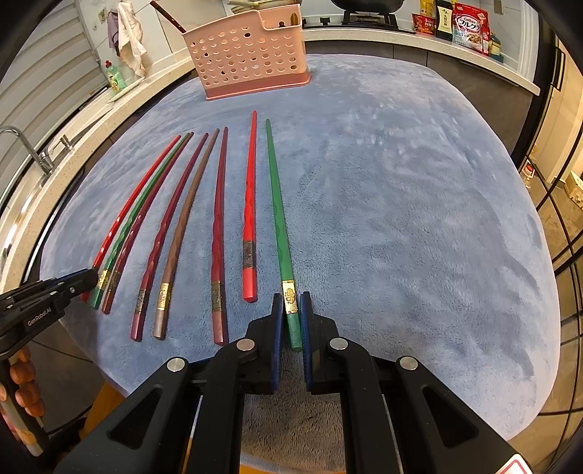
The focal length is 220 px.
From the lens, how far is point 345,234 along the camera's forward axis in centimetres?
14.5

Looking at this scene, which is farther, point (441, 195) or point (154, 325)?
point (441, 195)

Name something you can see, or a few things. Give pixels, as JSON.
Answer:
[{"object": "faucet", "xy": [32, 149]}]

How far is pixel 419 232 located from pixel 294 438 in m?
0.148

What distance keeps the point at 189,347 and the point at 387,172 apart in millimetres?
195

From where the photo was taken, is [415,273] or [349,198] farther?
[349,198]

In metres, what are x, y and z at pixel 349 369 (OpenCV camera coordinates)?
(0.018, 0.039, 0.063)

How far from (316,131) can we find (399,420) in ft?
0.772

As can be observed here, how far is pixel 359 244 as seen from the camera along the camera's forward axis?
14.0cm

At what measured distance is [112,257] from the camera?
16.8 centimetres

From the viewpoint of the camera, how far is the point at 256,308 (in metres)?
0.129

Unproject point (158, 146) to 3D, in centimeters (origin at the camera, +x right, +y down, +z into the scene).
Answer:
(-19.2, -14.2, 26.1)

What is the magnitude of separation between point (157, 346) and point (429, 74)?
23.08 inches

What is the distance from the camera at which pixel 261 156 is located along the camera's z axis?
201 millimetres

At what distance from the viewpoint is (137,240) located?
174mm

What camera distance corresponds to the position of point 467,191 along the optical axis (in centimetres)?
14.7

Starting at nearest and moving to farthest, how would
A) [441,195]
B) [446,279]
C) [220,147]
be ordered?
[446,279] < [441,195] < [220,147]

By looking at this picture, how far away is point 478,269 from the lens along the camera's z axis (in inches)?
4.55
